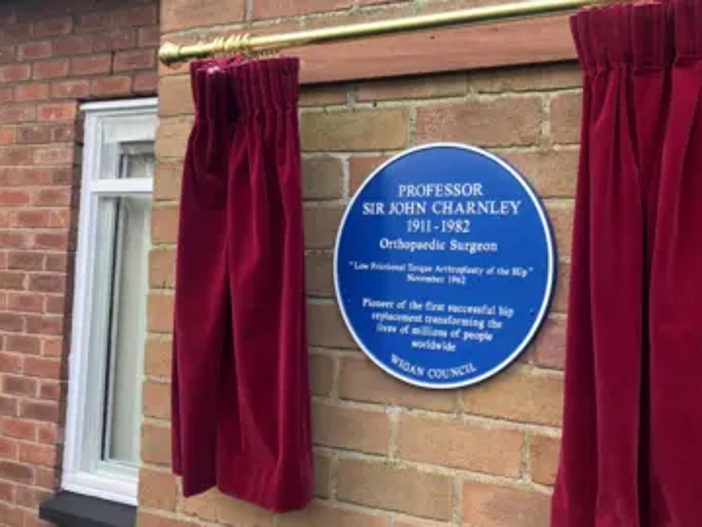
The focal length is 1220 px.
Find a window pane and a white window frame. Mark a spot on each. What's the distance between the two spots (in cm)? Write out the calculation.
Window pane: at (125, 323), depth ≈ 292.4 cm
White window frame: at (82, 332), depth ≈ 289.1 cm
Gap across the image ≈ 9.5 cm
Depth gap = 292.4 - 289.1 = 3.3 cm
Distance = sqrt(gap across the image^2 + depth gap^2) = sqrt(9.5^2 + 3.3^2) = 10.1 cm
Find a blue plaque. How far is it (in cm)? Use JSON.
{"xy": [445, 266], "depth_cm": 179.7}
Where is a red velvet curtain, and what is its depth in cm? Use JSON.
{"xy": [242, 289], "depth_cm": 182.0}
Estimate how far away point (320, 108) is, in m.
1.944
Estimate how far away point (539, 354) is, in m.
1.747
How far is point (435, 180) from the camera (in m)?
1.814
